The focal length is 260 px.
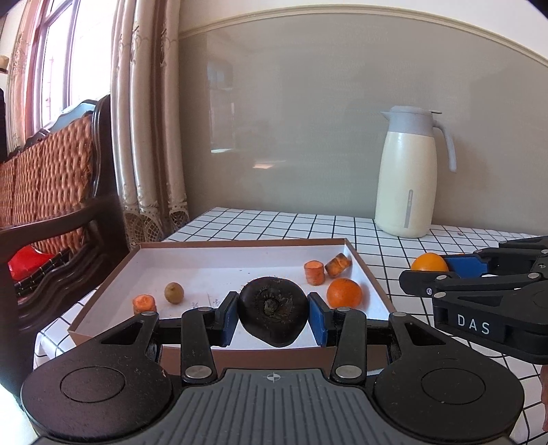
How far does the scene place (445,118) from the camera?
1.563ft

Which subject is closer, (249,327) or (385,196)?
(249,327)

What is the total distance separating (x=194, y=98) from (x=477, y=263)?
2.432 feet

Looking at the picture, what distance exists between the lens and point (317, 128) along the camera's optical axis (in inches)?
22.99

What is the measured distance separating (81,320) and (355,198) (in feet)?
2.009

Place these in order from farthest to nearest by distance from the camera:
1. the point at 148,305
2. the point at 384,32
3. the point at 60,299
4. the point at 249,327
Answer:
the point at 60,299
the point at 384,32
the point at 148,305
the point at 249,327

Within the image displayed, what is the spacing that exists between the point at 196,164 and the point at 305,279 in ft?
1.682

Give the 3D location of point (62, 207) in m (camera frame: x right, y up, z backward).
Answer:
(-0.737, 0.102, -0.666)

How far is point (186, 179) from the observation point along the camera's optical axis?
727 mm

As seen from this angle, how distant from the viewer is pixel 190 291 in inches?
13.07

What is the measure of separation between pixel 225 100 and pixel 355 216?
0.464m

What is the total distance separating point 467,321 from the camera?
8.9 centimetres

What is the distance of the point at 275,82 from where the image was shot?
0.565m

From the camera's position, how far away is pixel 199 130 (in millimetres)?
663

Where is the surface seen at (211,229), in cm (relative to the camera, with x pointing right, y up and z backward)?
(-13.6, 1.6, -55.5)

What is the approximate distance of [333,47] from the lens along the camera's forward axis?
49.1 centimetres

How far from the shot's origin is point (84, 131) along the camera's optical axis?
612mm

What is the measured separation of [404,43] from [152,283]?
0.746 metres

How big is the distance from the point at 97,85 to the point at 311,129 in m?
1.094

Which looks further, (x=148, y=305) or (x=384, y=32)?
(x=384, y=32)

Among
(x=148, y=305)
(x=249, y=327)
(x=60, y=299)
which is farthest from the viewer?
(x=60, y=299)

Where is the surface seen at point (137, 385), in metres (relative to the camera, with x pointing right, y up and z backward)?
(-0.034, -0.038, -0.050)

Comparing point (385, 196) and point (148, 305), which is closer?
point (148, 305)
